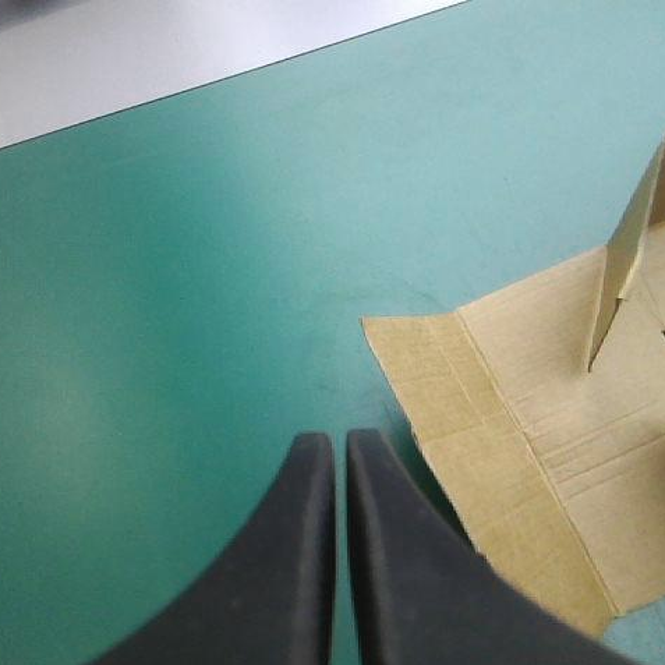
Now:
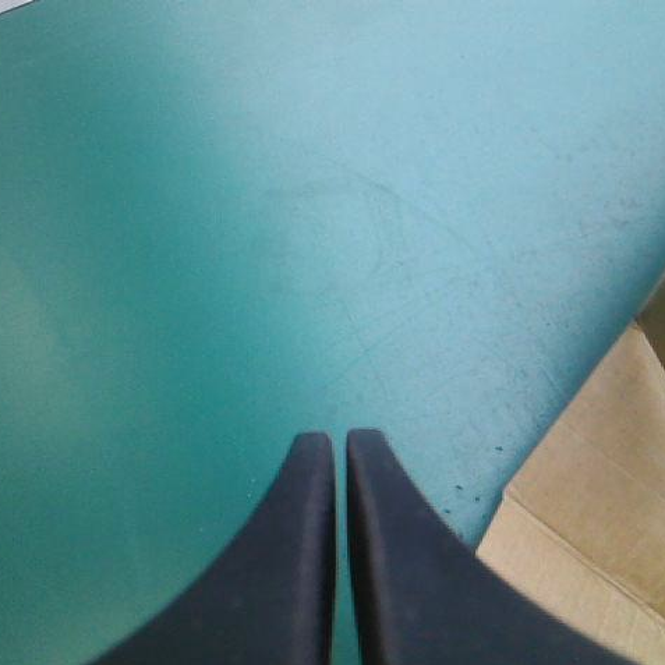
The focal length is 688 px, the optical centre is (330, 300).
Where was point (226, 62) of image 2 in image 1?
[285, 174]
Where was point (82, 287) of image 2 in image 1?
[138, 376]
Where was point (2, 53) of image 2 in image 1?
[84, 159]
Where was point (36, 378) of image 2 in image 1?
[88, 461]
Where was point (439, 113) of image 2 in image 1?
[483, 228]
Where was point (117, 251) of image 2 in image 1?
[173, 343]
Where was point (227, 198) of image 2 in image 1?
[279, 298]
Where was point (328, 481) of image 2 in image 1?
on the gripper
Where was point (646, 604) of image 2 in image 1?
out of view
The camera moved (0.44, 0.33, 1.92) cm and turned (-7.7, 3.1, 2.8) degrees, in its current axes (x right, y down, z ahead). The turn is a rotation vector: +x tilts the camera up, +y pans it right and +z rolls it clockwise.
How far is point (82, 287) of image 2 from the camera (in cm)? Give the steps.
Same point in image 1: (138, 376)
Lens distortion: small
Without the rotation = (138, 376) rotated by (7.7, -3.1, -2.8) degrees = (100, 294)
Parallax in x = 100 − 82 = 18 px
Pixels from centre = 100 − 330 = -230 px
Depth = (focal length × move right − pixels from centre × move ahead) ÷ parallax = (688 × 0.44 − (-230) × 1.92) ÷ 18 = (302.72 − (-441.6)) ÷ 18 = 744.32 ÷ 18 = 41.4 cm
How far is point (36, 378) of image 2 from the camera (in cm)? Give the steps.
Same point in image 1: (88, 461)
Lens distortion: small
Without the rotation = (88, 461) rotated by (7.7, -3.1, -2.8) degrees = (57, 381)
Parallax in x = 57 − 36 = 21 px
Pixels from centre = 57 − 330 = -273 px
Depth = (focal length × move right − pixels from centre × move ahead) ÷ parallax = (688 × 0.44 − (-273) × 1.92) ÷ 21 = (302.72 − (-524.16)) ÷ 21 = 826.88 ÷ 21 = 39.4 cm
